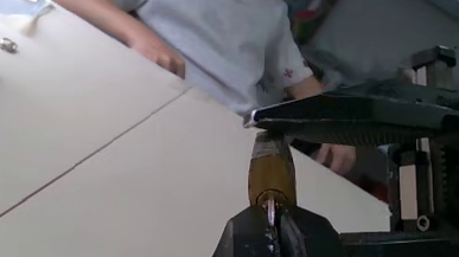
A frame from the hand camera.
Operator: Measure the width of the small gold-coloured brass padlock from the image.
Robot: 1.1 cm.
Operator: Which is closer to where the photo was taken from, the white T-shirt or the small gold-coloured brass padlock?
Robot: The small gold-coloured brass padlock.
Operator: Give me the depth of the thin silvery metal key.
Robot: 9.8 cm.
